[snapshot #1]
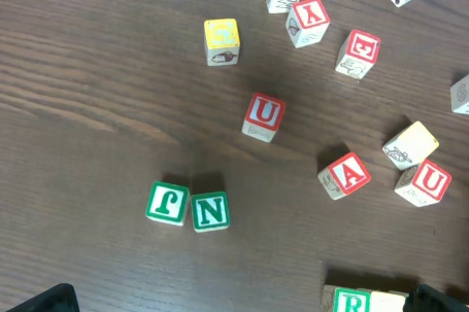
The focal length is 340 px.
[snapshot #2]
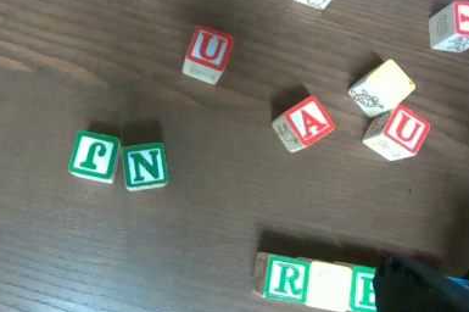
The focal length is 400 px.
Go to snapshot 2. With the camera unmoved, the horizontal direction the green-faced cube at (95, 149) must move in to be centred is right.
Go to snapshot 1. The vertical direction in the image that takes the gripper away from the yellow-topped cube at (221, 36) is down.
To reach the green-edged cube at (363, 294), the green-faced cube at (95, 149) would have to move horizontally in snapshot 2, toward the right.
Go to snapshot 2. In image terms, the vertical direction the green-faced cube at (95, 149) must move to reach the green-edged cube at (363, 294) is down.
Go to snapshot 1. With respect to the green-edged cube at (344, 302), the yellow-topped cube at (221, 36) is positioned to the left in the frame.
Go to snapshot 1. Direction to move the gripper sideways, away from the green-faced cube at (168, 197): right.
